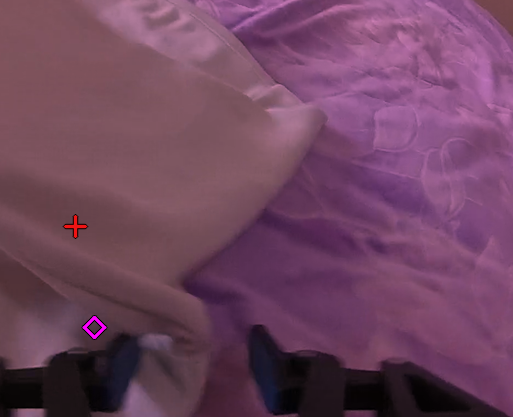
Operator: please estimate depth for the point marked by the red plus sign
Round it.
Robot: 13 centimetres
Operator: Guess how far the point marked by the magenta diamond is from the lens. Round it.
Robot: 15 centimetres
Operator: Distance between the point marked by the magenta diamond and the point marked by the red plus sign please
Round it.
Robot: 4 centimetres
